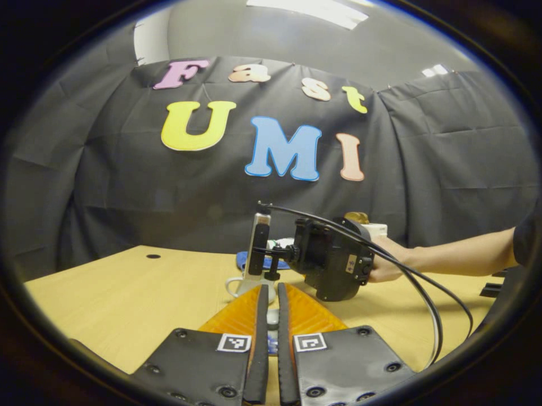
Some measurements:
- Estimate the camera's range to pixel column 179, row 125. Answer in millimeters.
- 682 millimeters, roughly.
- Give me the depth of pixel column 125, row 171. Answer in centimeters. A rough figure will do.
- It's 62 centimeters away.
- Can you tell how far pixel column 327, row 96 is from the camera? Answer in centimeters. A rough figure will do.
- It's about 88 centimeters away.
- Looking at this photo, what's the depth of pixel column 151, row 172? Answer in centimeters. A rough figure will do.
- Somewhere near 65 centimeters.
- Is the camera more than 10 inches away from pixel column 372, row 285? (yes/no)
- yes
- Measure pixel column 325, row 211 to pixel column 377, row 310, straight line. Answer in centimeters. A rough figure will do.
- approx 61 centimeters
